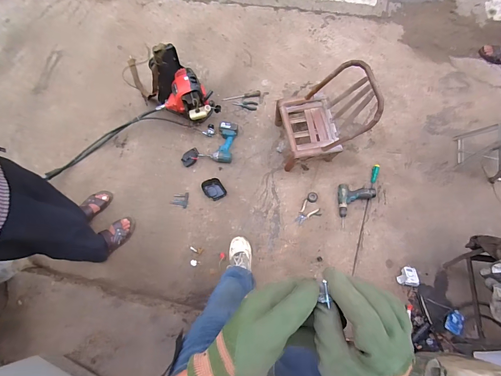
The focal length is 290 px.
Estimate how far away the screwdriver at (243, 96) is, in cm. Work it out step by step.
Edge pixels: (222, 98), (261, 94)
Physical size parallel to the image plane ≈ 24.3 cm
Size in pixels = √((261 - 222)² + (98 - 94)²) = 39 px
Depth = focal length · physical size / size in pixels = 290 · 24.3 / 39 = 180.7 cm
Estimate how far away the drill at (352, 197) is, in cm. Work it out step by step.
Edge pixels: (337, 196), (376, 196)
Physical size parallel to the image plane ≈ 21.0 cm
Size in pixels = 376 - 337 = 39 px
Depth = focal length · physical size / size in pixels = 290 · 21.0 / 39 = 156.2 cm
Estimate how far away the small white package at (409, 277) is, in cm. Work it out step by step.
Edge pixels: (396, 278), (419, 279)
Physical size parallel to the image plane ≈ 11.2 cm
Size in pixels = √((419 - 396)² + (279 - 278)²) = 23 px
Depth = focal length · physical size / size in pixels = 290 · 11.2 / 23 = 141.2 cm
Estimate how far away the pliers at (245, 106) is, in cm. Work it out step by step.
Edge pixels: (232, 103), (256, 110)
Physical size parallel to the image plane ≈ 15.3 cm
Size in pixels = √((256 - 232)² + (110 - 103)²) = 25 px
Depth = focal length · physical size / size in pixels = 290 · 15.3 / 25 = 177.5 cm
